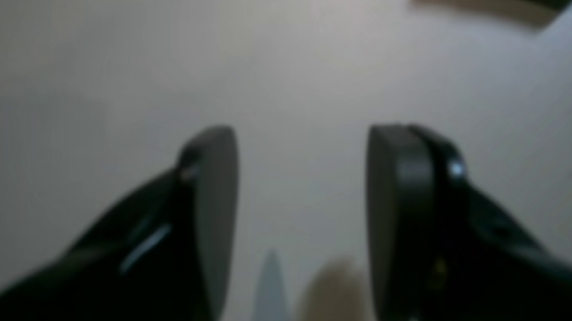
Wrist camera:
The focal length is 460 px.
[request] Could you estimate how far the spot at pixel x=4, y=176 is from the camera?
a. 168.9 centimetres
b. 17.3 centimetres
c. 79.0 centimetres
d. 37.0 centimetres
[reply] b. 17.3 centimetres
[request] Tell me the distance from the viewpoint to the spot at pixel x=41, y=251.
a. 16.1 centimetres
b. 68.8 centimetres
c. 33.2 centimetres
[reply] a. 16.1 centimetres
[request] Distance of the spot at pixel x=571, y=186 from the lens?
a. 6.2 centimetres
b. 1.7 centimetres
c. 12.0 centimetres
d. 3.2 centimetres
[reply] c. 12.0 centimetres
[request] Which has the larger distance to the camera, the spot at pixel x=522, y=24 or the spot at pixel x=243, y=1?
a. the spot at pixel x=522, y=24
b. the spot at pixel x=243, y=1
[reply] b. the spot at pixel x=243, y=1
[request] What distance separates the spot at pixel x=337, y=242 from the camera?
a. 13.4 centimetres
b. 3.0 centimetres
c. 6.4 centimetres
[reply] a. 13.4 centimetres
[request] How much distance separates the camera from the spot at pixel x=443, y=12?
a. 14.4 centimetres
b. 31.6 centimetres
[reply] a. 14.4 centimetres
